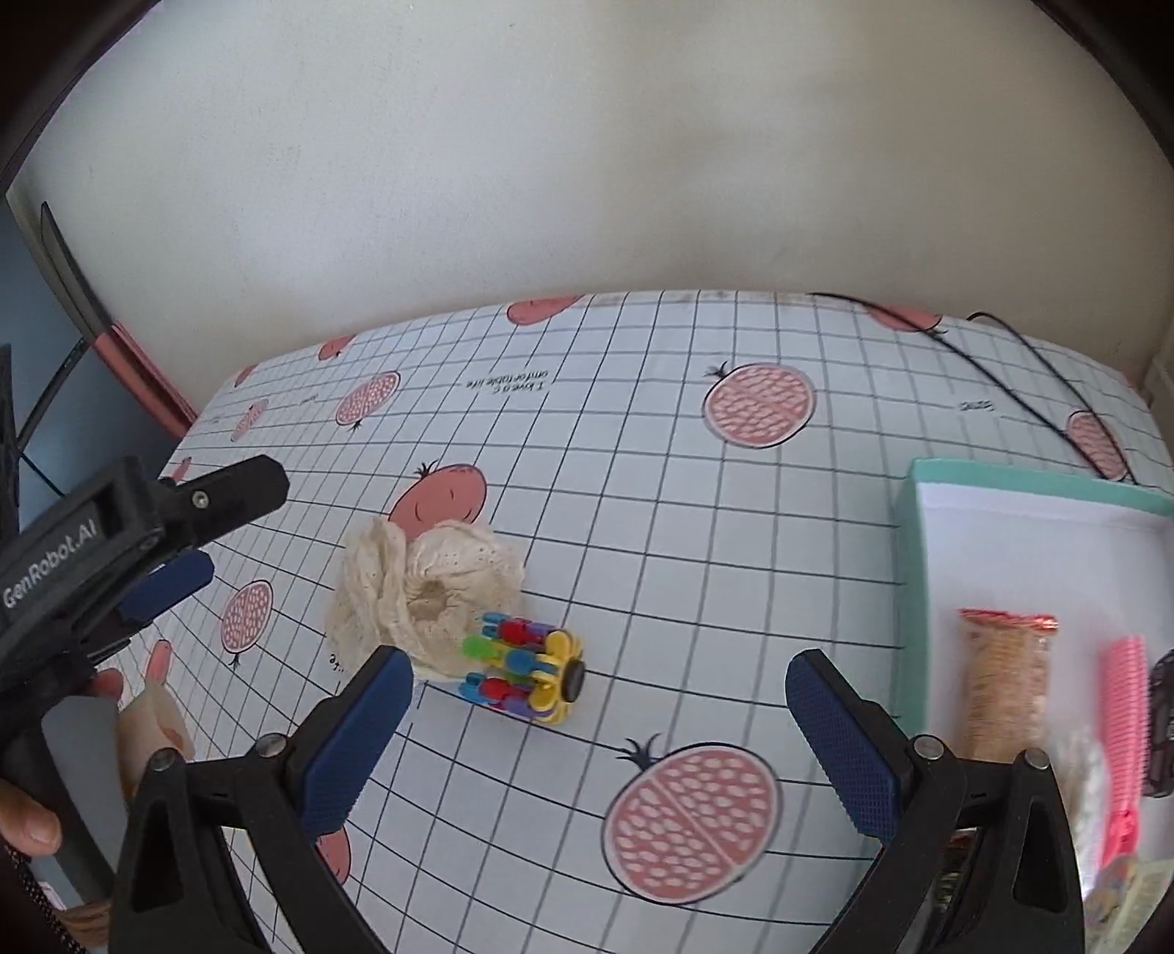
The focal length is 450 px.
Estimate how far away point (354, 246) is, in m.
0.423
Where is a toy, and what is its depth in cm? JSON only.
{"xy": [536, 657], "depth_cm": 15.3}
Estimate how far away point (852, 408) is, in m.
0.220
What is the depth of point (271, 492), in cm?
11.6
